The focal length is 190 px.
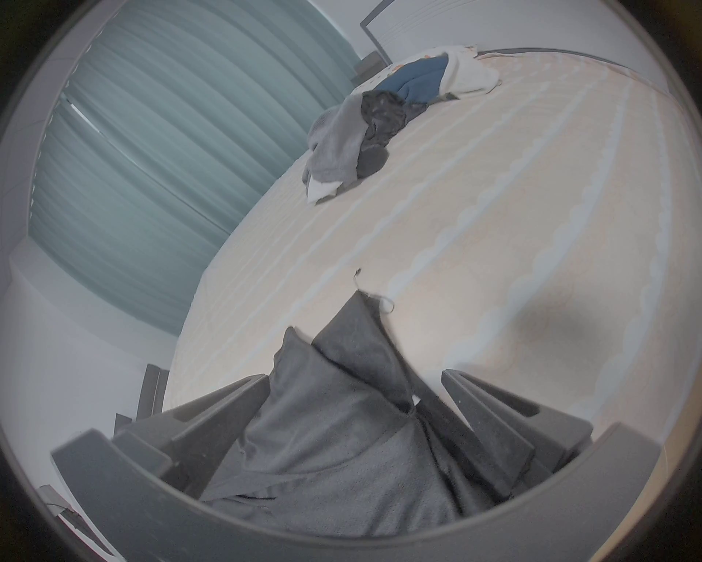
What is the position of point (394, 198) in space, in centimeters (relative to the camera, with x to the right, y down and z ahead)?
(5.5, -10.4, 22.4)

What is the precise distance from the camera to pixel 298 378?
17.2cm

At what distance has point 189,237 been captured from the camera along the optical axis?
4.174 ft

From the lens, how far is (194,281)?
1521 millimetres

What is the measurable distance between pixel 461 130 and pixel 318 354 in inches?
14.06

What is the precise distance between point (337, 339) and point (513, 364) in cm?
13.4

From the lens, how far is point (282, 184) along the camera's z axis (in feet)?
2.643

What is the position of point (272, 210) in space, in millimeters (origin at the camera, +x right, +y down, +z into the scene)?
(-282, -253, 625)

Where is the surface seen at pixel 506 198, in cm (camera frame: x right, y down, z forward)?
(13.7, -7.3, 12.9)

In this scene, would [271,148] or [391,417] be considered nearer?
[391,417]

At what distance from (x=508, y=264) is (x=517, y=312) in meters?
0.036

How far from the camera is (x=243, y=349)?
0.886 ft

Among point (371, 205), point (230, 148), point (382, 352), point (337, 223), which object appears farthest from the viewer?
point (230, 148)

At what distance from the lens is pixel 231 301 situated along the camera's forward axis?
41.3 cm

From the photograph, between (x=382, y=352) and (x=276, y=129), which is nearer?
(x=382, y=352)

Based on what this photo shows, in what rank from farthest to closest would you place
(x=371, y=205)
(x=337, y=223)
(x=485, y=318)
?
(x=337, y=223) → (x=371, y=205) → (x=485, y=318)

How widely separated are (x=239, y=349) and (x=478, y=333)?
12.94 inches

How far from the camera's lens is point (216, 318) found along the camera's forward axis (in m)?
0.442

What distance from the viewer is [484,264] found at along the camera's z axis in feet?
0.397

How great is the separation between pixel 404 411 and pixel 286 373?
0.131 m

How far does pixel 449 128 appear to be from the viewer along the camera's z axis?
0.762ft

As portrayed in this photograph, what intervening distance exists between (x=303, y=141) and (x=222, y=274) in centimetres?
113.7
